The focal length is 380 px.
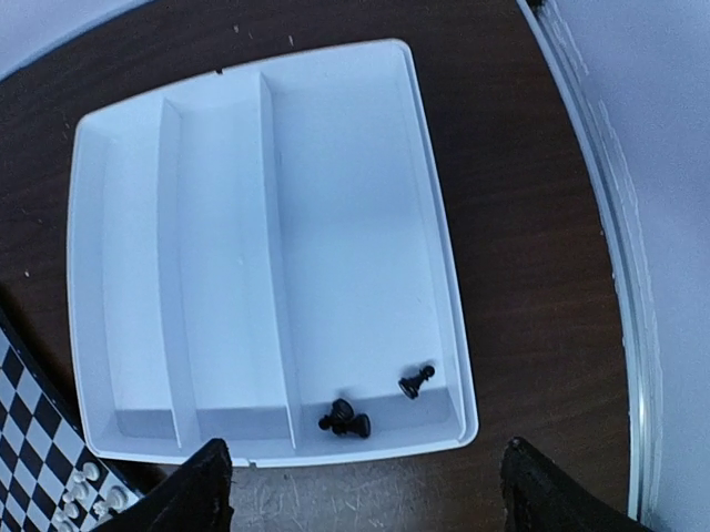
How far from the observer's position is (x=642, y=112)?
23.6 cm

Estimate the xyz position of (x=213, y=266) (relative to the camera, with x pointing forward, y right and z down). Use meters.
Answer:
(0.256, -0.105, 0.002)

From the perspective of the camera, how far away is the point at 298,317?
0.816ft

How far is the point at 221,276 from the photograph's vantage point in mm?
255

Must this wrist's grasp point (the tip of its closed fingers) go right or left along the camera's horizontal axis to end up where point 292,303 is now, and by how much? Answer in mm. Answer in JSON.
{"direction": "left", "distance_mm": 48}

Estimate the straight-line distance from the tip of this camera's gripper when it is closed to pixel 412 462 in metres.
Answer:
0.17

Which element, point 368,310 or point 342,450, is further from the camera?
point 368,310

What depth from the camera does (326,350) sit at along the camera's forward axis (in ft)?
0.80

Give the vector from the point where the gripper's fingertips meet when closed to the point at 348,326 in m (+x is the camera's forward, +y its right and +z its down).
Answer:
(0.155, -0.009, -0.013)

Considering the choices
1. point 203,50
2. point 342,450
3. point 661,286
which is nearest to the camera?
point 342,450

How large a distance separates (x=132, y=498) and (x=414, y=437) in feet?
0.75

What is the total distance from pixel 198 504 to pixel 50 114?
43.2cm

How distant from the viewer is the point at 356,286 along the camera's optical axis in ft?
0.82

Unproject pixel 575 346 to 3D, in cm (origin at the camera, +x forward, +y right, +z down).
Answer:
(24.1, 15.7, 6.1)

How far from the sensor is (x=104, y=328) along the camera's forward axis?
25.1cm

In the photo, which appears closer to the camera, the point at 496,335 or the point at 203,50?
the point at 496,335

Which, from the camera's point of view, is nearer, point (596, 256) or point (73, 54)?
point (596, 256)

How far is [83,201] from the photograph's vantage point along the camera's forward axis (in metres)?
0.24

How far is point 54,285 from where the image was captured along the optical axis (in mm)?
264

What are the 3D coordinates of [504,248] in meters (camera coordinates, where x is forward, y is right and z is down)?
(0.252, 0.101, -0.010)

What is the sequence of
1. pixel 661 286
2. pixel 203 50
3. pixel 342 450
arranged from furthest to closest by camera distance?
pixel 203 50
pixel 661 286
pixel 342 450

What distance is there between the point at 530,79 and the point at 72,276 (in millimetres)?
396

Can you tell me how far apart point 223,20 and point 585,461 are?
496 mm

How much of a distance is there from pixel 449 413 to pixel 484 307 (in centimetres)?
7.6

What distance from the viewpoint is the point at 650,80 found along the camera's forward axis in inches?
8.48

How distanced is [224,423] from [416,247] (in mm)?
184

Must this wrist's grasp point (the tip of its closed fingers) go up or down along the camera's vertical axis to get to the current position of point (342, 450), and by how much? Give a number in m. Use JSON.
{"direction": "down", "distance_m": 0.057}
